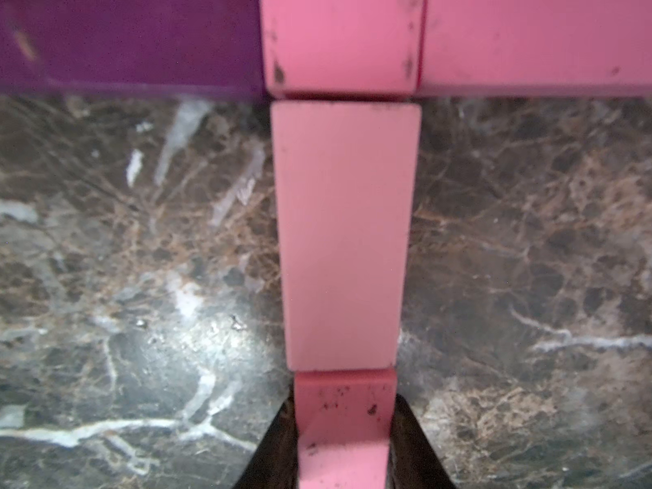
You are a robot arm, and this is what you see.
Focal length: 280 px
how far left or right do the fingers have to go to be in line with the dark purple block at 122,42 Best guess: 3.9 centimeters left.
